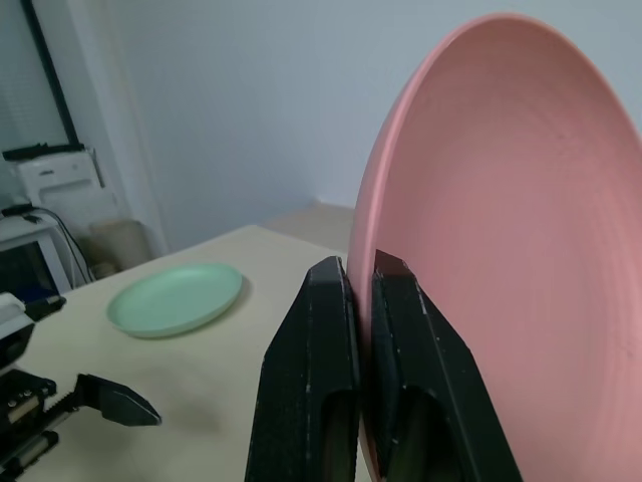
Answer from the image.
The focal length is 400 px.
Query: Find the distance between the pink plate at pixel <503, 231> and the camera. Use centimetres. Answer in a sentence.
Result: From the look of it, the pink plate at pixel <503, 231> is 15.2 cm from the camera.
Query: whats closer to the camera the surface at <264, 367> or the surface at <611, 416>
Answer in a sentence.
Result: In this photo, of the surface at <264, 367> and the surface at <611, 416>, the one closer to the camera is the surface at <264, 367>.
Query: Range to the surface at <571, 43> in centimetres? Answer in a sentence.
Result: The camera is separated from the surface at <571, 43> by 14.2 cm.
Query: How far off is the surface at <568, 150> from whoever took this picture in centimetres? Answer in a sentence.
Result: Looking through the camera, the surface at <568, 150> is about 16.5 cm away.
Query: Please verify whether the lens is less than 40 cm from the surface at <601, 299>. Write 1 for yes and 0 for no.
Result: 1
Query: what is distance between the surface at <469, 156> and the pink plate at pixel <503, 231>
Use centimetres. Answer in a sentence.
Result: The surface at <469, 156> and the pink plate at pixel <503, 231> are 3.4 cm apart.
